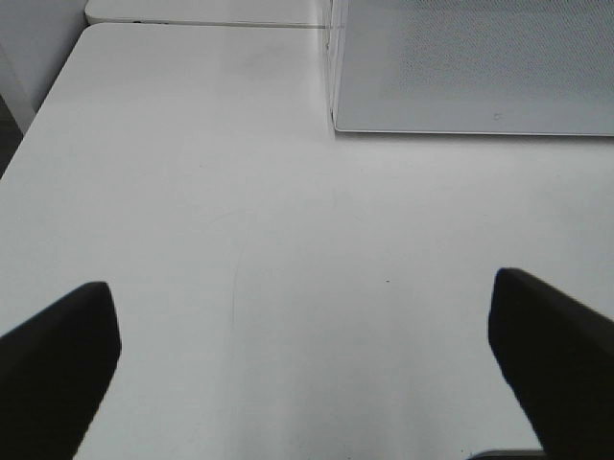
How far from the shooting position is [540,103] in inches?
19.81

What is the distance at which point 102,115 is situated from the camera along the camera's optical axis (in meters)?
0.557

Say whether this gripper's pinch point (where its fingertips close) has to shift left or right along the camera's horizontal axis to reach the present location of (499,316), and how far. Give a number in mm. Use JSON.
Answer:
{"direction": "right", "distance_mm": 48}

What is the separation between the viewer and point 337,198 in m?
0.479

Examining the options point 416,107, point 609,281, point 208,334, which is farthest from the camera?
point 416,107

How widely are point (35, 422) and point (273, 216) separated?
0.377 m

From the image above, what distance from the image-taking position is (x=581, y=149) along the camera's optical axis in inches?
21.02

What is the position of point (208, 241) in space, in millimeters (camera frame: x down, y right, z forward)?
(31, -90, 440)

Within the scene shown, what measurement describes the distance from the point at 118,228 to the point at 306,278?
0.606ft

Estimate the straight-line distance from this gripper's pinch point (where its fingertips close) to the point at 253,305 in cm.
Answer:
28.5

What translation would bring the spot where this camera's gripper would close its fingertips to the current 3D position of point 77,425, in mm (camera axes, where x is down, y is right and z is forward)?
(14, -48, -19)

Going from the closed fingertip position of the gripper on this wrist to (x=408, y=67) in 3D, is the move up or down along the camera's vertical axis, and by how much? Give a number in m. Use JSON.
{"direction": "up", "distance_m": 0.170}

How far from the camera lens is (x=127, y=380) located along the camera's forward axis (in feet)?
1.163

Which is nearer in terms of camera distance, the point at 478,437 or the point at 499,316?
the point at 499,316

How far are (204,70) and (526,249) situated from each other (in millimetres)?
439

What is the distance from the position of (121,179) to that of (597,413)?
18.75 inches

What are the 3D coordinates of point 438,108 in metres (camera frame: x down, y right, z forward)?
(-0.107, 0.142, 0.507)

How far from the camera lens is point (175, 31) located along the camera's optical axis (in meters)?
0.684

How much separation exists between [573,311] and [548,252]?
38.7cm

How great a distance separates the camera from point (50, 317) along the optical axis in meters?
0.097

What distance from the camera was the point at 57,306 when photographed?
102mm

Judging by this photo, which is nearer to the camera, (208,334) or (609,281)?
(208,334)

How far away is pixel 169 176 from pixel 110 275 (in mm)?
125

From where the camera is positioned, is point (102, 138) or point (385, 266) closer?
point (385, 266)

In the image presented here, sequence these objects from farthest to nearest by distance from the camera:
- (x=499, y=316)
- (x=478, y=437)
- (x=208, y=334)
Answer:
(x=208, y=334), (x=478, y=437), (x=499, y=316)

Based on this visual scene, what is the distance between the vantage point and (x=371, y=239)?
0.447m

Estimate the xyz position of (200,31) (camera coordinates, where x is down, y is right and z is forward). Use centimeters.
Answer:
(-25.6, -15.1, 68.6)
